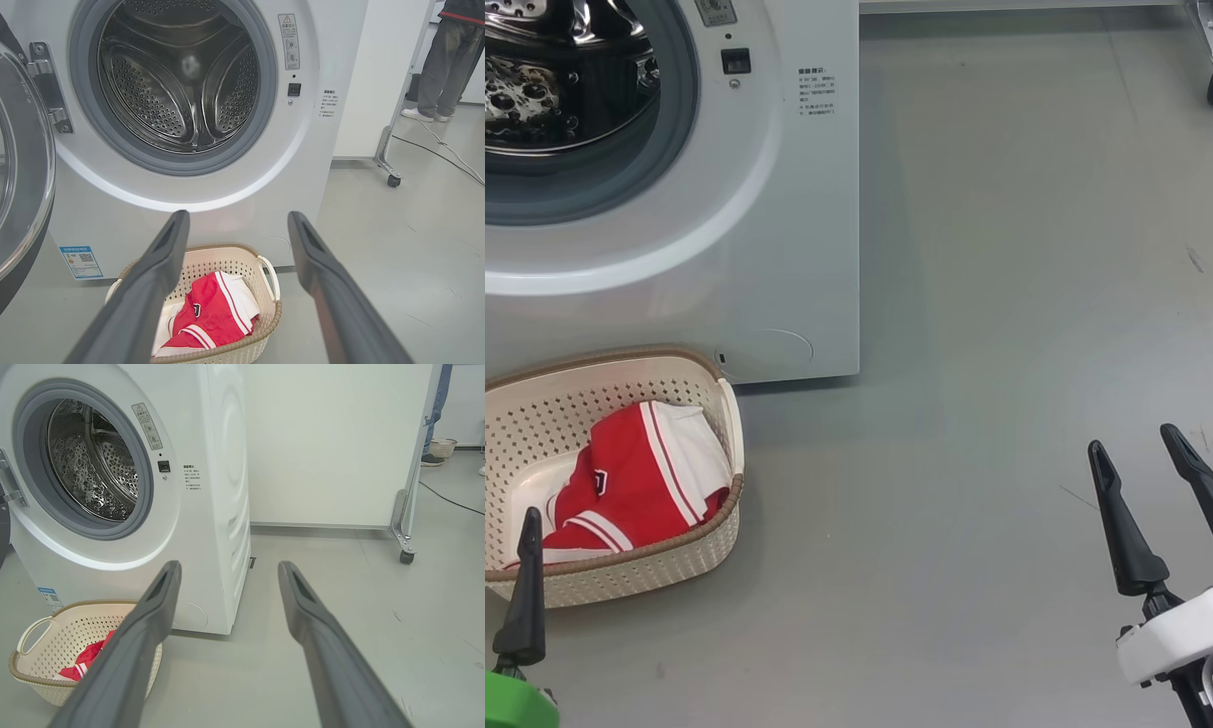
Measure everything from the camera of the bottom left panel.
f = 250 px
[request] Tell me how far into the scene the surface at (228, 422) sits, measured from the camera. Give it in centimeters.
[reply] 57.0 cm
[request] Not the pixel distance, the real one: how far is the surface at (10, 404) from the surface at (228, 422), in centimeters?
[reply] 43.8 cm
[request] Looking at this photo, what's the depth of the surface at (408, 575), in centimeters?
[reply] 88.0 cm
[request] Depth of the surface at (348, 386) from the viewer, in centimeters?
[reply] 83.5 cm
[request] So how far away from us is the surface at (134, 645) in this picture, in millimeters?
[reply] 65 mm
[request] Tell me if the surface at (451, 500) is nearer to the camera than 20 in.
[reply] No
